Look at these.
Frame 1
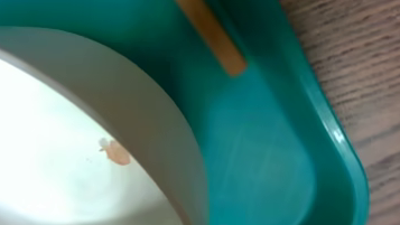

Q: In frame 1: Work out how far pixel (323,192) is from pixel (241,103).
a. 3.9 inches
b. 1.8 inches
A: b
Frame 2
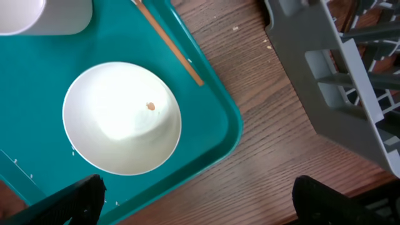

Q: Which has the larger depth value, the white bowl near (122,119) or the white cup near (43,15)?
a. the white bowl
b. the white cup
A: a
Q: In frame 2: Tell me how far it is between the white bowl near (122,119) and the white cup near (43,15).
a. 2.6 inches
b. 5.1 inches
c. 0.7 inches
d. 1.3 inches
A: b
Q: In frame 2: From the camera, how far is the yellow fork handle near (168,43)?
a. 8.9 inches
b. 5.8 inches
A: a
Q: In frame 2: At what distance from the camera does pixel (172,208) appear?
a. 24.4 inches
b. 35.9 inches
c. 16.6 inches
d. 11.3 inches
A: d
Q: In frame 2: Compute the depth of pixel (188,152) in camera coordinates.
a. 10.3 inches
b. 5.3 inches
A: a
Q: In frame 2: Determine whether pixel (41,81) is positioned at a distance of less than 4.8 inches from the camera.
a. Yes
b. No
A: b
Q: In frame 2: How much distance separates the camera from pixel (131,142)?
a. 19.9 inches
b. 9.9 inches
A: b
